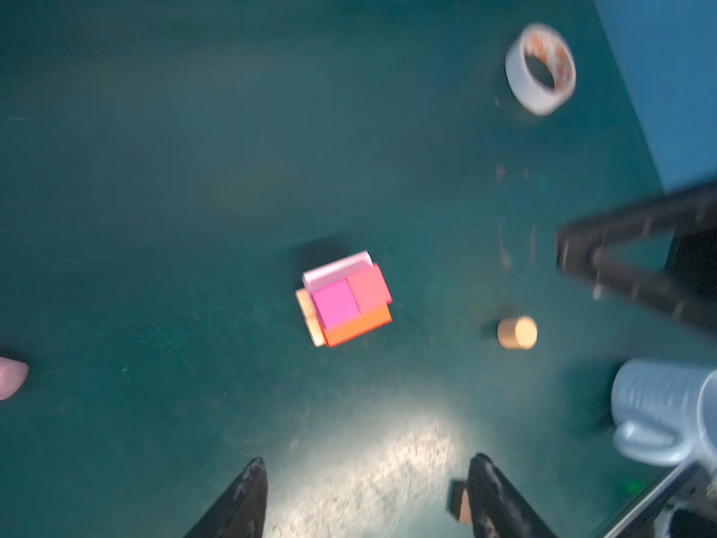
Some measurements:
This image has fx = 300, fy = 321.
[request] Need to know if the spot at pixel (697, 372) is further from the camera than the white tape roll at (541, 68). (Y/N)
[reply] N
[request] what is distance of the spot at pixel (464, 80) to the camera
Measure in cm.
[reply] I'd estimate 39.1cm.
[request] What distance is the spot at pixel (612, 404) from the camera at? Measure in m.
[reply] It's 0.348m away.
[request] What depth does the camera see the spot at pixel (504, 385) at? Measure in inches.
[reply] About 12.9in from the camera.
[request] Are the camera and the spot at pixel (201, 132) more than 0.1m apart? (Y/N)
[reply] Y
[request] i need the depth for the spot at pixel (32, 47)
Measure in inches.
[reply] Around 10.8in.
